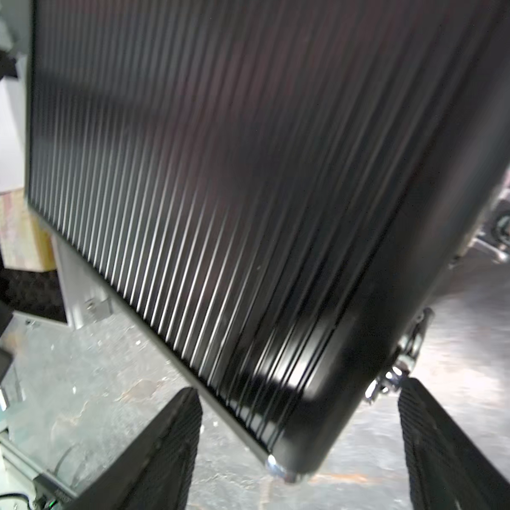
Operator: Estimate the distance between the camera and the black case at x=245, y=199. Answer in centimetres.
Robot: 9.3
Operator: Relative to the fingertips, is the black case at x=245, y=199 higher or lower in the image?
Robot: higher
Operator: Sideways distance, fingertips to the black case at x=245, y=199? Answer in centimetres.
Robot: left: 1.7
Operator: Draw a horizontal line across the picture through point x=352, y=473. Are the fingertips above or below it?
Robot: above
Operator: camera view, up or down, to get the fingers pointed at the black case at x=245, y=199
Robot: up
